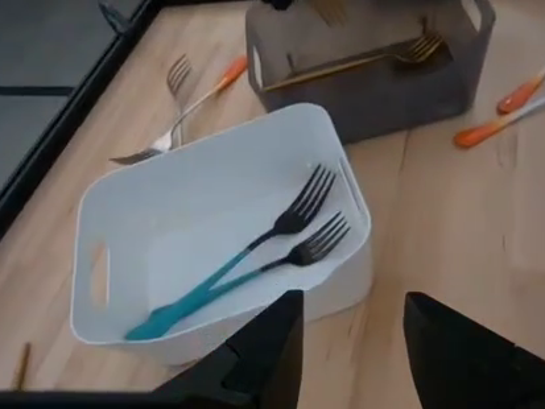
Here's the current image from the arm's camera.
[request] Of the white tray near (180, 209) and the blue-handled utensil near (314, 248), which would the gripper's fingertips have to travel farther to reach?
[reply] white tray
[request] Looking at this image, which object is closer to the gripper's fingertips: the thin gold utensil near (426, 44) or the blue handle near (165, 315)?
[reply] blue handle
